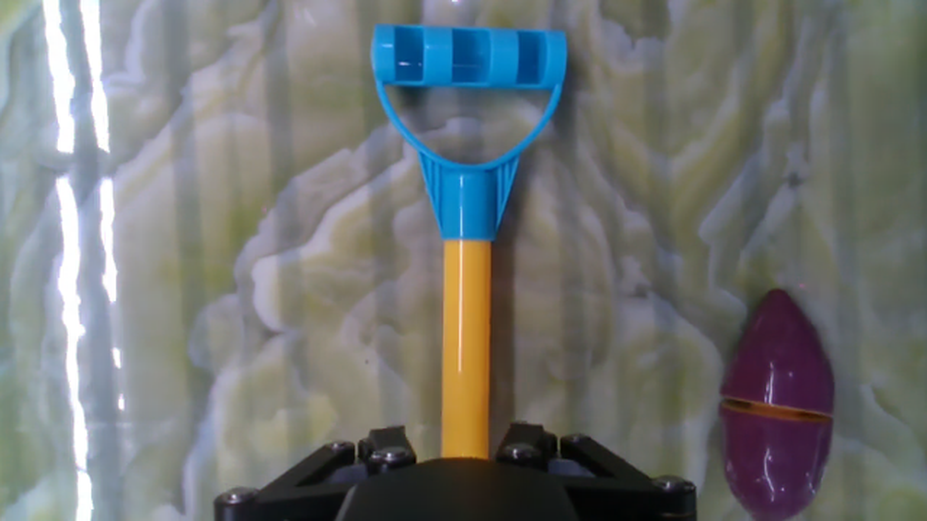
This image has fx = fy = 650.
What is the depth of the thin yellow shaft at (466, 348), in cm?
25.7
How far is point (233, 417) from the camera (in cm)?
27.8
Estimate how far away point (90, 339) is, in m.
0.275
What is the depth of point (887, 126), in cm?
28.6
